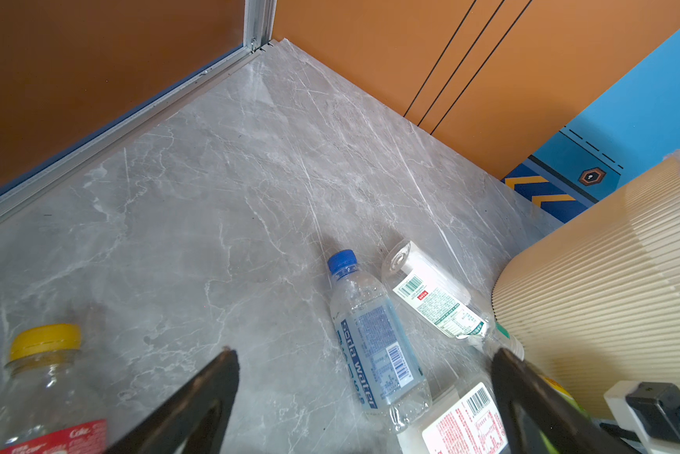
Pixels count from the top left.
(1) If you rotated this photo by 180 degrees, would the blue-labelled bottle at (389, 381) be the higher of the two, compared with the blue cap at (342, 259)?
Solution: yes
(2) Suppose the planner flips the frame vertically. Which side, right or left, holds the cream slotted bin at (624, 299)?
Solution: right
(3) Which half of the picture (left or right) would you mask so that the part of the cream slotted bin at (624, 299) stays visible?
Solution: left
